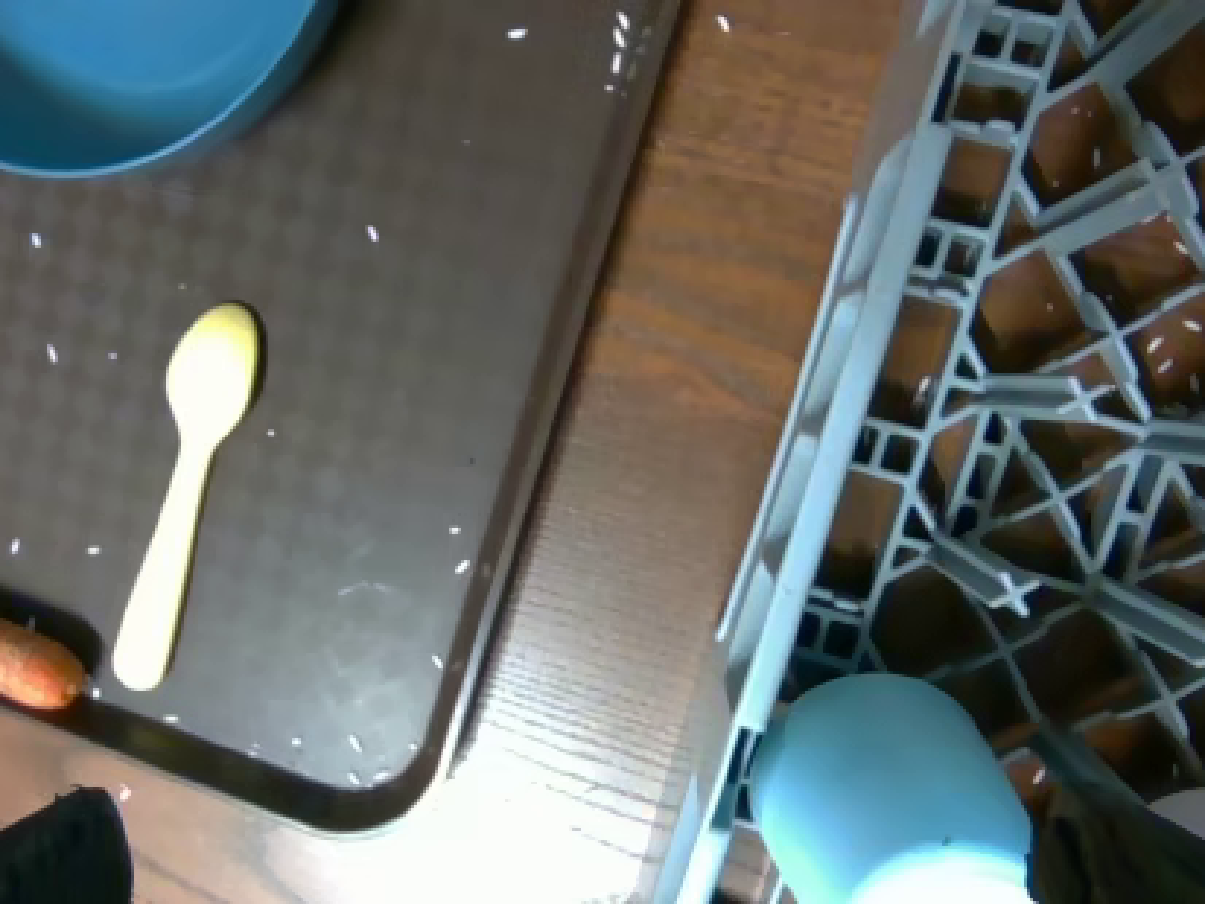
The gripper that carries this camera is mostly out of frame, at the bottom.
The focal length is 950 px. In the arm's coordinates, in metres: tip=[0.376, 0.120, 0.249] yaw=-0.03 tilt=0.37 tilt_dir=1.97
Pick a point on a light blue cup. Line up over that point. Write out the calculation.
Light blue cup: pixel (894, 820)
Where the gripper would land: (676, 550)
Error right in the picture ~ 0.060 m
Error up in the picture ~ -0.050 m
Picture right, in the arm's axes = (cos(yaw), sin(yaw)) = (cos(-0.03), sin(-0.03)) = (1.000, -0.030)
Picture up, in the arm's axes = (-sin(yaw), cos(yaw)) = (0.030, 1.000)
Move = error right * picture right + error up * picture up = 0.060 * (1.000, -0.030) + (-0.050) * (0.030, 1.000) = (0.058, -0.052) m
New position = tip + move = (0.376, 0.120) + (0.058, -0.052) = (0.434, 0.068) m
Distance to move = sqrt(0.058**2 + (-0.052)**2) = 0.078 m
Already lined up (within 0.02 m)? 0.078 >= 0.02, so no
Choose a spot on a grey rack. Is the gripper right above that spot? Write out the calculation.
Grey rack: pixel (1177, 529)
Where the gripper would land: (676, 550)
Error right in the picture ~ 0.163 m
Error up in the picture ~ 0.014 m
Picture right, in the arm's axes = (cos(yaw), sin(yaw)) = (cos(-0.03), sin(-0.03)) = (1.000, -0.030)
Picture up, in the arm's axes = (-sin(yaw), cos(yaw)) = (0.030, 1.000)
Move = error right * picture right + error up * picture up = 0.163 * (1.000, -0.030) + 0.014 * (0.030, 1.000) = (0.163, 0.009) m
New position = tip + move = (0.376, 0.120) + (0.163, 0.009) = (0.539, 0.129) m
Distance to move = sqrt(0.163**2 + 0.009**2) = 0.163 m
Lined up (within 0.02 m)? 0.163 >= 0.02, so no
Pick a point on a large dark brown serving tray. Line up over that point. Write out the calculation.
Large dark brown serving tray: pixel (401, 217)
Where the gripper would land: (676, 550)
Error right in the picture ~ -0.103 m
Error up in the picture ~ 0.121 m
Picture right, in the arm's axes = (cos(yaw), sin(yaw)) = (cos(-0.03), sin(-0.03)) = (1.000, -0.030)
Picture up, in the arm's axes = (-sin(yaw), cos(yaw)) = (0.030, 1.000)
Move = error right * picture right + error up * picture up = -0.103 * (1.000, -0.030) + 0.121 * (0.030, 1.000) = (-0.099, 0.124) m
New position = tip + move = (0.376, 0.120) + (-0.099, 0.124) = (0.277, 0.244) m
Distance to move = sqrt((-0.099)**2 + 0.124**2) = 0.159 m
Already lined up (within 0.02 m)? 0.159 >= 0.02, so no
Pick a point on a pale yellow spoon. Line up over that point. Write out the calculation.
Pale yellow spoon: pixel (217, 351)
Where the gripper would land: (676, 550)
Error right in the picture ~ -0.174 m
Error up in the picture ~ 0.073 m
Picture right, in the arm's axes = (cos(yaw), sin(yaw)) = (cos(-0.03), sin(-0.03)) = (1.000, -0.030)
Picture up, in the arm's axes = (-sin(yaw), cos(yaw)) = (0.030, 1.000)
Move = error right * picture right + error up * picture up = -0.174 * (1.000, -0.030) + 0.073 * (0.030, 1.000) = (-0.172, 0.078) m
New position = tip + move = (0.376, 0.120) + (-0.172, 0.078) = (0.204, 0.198) m
Distance to move = sqrt((-0.172)**2 + 0.078**2) = 0.189 m
Already lined up (within 0.02 m)? 0.189 >= 0.02, so no
